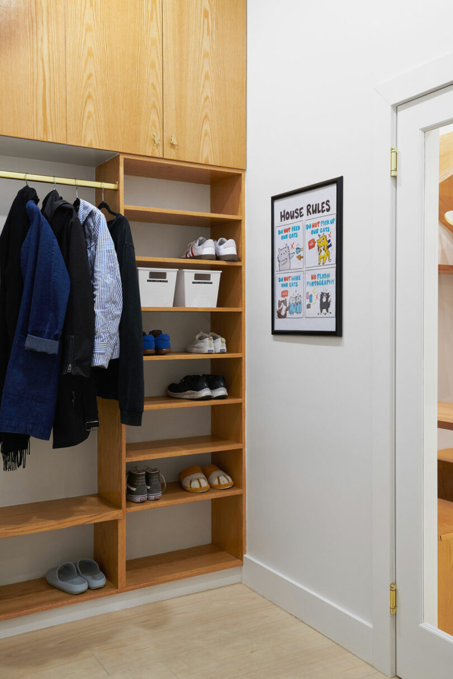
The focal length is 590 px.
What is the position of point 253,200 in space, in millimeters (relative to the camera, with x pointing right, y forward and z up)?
(128, 2820, 667)

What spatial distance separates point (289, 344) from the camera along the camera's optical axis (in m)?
2.58

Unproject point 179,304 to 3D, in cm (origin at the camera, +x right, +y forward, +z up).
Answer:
(-22, 278, 16)

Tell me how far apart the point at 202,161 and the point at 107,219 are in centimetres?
52

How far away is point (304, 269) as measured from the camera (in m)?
2.47

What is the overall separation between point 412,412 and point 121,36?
1.94m

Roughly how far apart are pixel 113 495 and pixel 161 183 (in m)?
1.53

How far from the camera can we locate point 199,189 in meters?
3.08

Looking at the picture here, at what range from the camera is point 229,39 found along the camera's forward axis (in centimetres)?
277

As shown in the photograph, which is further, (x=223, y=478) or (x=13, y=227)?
(x=223, y=478)

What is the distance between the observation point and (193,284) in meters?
2.74

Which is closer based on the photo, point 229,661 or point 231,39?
point 229,661

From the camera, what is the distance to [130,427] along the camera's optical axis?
2.87 metres

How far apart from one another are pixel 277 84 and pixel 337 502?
1.83 metres

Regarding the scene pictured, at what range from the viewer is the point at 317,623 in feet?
7.86

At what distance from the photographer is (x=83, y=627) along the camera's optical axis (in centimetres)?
243

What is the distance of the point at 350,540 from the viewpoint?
2248 millimetres

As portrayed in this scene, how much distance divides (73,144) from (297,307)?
45.2 inches

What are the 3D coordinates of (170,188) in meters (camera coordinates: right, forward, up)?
(-0.29, 2.98, 0.77)

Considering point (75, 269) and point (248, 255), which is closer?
point (75, 269)

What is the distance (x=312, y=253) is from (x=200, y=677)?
166 cm
